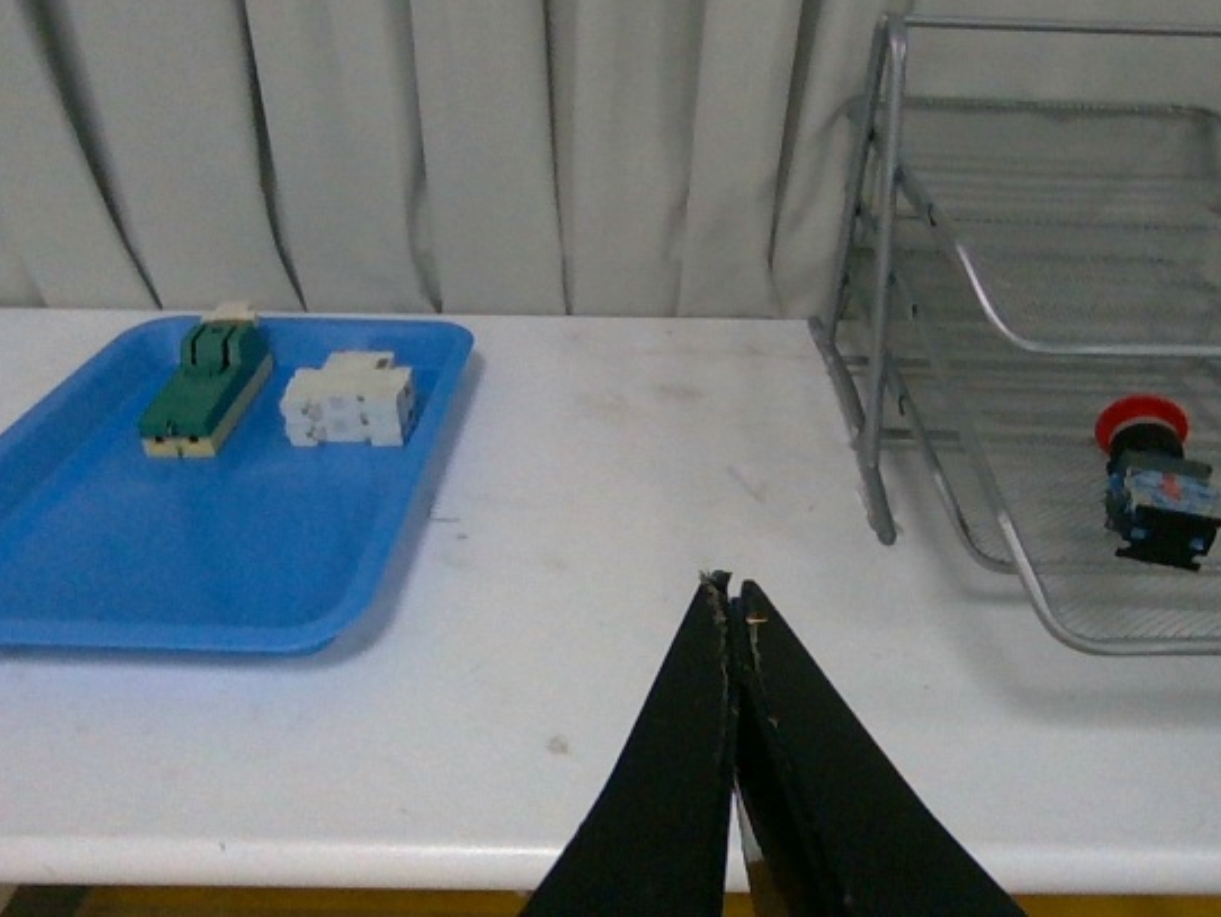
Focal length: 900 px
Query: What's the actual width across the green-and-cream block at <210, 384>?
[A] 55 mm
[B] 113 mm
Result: A
